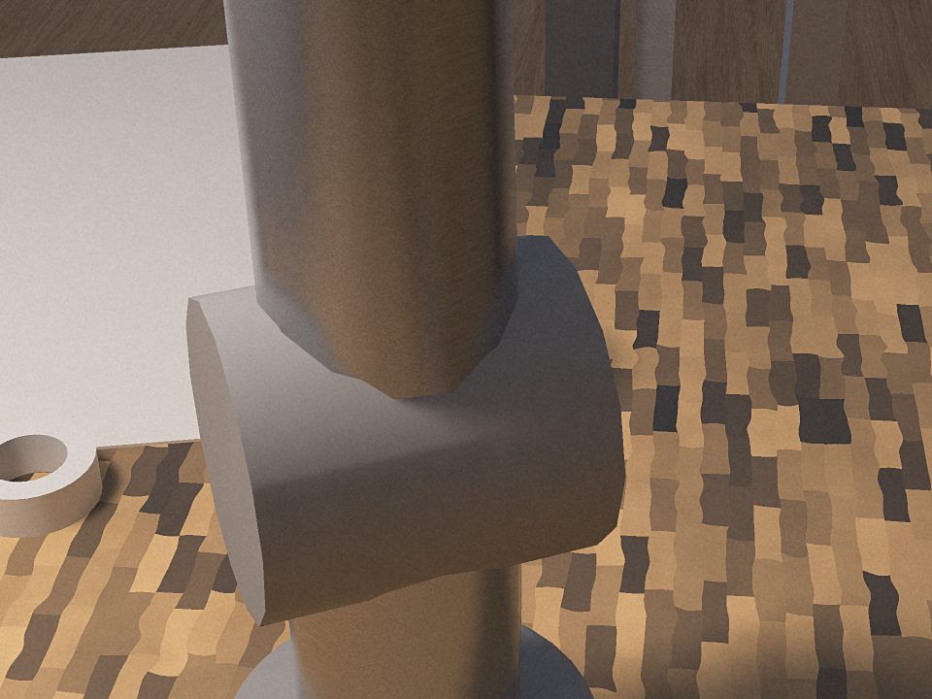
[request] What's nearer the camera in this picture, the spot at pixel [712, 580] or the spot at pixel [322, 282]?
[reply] The spot at pixel [322, 282]
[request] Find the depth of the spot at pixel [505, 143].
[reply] Approx. 41.3 cm
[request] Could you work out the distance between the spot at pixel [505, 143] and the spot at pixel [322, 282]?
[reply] Approx. 5.6 cm
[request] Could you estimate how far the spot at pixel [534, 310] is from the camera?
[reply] Approx. 44.0 cm
